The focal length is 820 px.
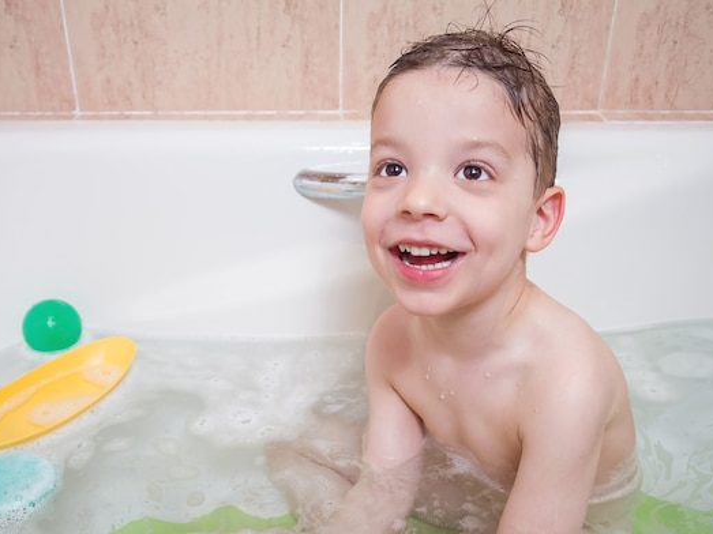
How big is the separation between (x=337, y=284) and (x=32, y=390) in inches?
17.6

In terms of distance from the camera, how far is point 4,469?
0.97 m

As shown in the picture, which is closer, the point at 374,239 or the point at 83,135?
the point at 374,239

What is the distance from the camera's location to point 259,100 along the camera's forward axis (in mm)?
1295

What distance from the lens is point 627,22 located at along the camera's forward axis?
1263mm

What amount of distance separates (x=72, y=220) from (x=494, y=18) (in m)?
0.69

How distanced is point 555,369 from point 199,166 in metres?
0.62

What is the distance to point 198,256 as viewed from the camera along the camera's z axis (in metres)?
1.20

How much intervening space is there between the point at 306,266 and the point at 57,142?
15.6 inches

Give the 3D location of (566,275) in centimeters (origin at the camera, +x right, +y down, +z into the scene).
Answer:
(30, 1, 120)

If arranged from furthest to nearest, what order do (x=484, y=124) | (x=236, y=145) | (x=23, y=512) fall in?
(x=236, y=145), (x=23, y=512), (x=484, y=124)

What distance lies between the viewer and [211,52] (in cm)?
126

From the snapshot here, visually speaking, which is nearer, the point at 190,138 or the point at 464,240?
the point at 464,240

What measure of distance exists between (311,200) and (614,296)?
1.51ft

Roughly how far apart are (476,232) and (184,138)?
0.61 m

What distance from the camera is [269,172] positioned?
1.17 m

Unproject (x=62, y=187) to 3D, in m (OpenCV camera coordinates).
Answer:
(-0.42, -0.11, 1.17)

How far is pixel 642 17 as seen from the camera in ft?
4.13

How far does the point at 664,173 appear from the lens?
3.84 feet

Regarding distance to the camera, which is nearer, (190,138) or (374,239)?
(374,239)

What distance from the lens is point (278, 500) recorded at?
3.08ft

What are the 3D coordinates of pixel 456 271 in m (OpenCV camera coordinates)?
(0.08, 0.00, 0.70)

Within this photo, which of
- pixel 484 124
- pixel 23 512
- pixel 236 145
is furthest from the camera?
pixel 236 145
